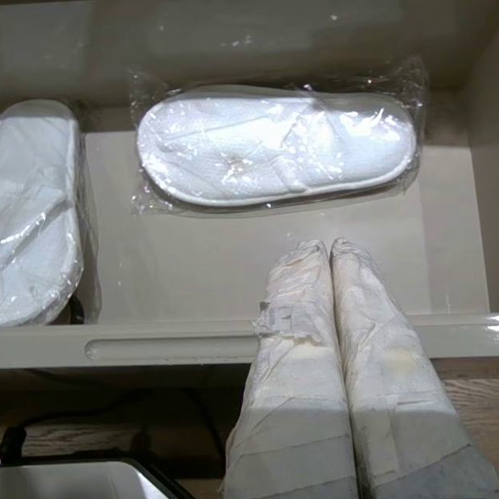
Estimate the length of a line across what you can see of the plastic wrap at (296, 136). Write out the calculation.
Actual span ≈ 28.7 cm
Edges: (137, 145), (422, 130)
Apparent span = √((422 - 137)² + (145 - 130)²) = 285 px
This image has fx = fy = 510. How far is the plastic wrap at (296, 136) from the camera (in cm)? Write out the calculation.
Distance from the camera = focal length · actual span / apparent span = 510 · 28.7 / 285 = 51.4 cm
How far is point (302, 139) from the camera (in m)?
0.506
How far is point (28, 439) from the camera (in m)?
0.863
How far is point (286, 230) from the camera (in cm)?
52.5
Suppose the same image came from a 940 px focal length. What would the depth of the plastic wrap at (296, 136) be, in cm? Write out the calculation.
Distance from the camera = focal length · actual span / apparent span = 940 · 28.7 / 285 = 94.7 cm
